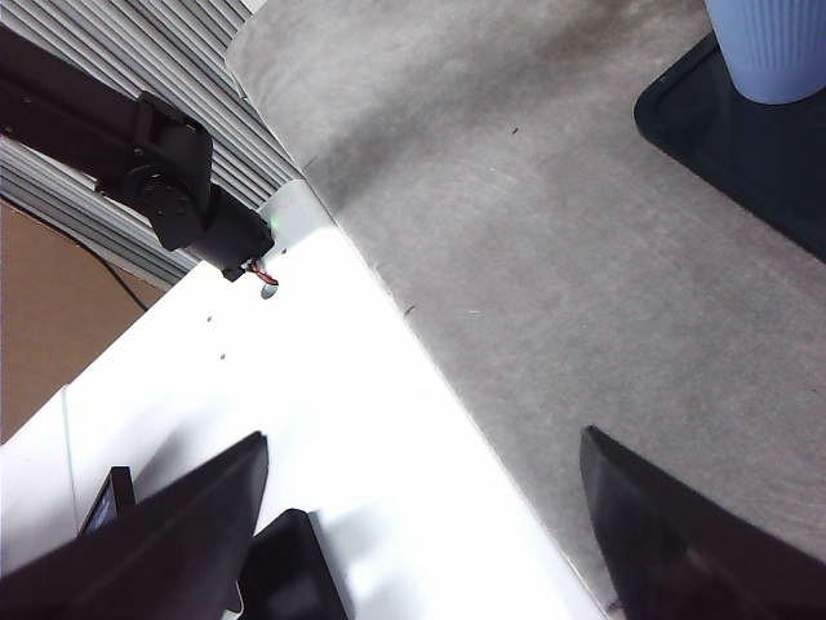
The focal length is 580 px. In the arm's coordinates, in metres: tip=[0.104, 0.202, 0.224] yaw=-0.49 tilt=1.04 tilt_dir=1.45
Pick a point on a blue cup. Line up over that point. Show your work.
Blue cup: pixel (772, 39)
Going straight down, the gripper lands at: (654, 575)
Error right in the image ≈ 0.118 m
Error up in the image ≈ 0.227 m
Image right, in the arm's axes = (cos(yaw), sin(yaw)) = (cos(-0.49), sin(-0.49)) = (0.882, -0.471)
Image up, in the arm's axes = (-sin(yaw), cos(yaw)) = (0.471, 0.882)
Move = error right × image right + error up × image up = 0.118 × (0.882, -0.471) + 0.227 × (0.471, 0.882) = (0.211, 0.145) m
Goal = tip + move = (0.104, 0.202) + (0.211, 0.145) = (0.315, 0.347) m
Distance to move = √(0.211² + 0.145²) = 0.256 m
Already lined up (within 0.02 m)? 0.256 ≥ 0.02, so no
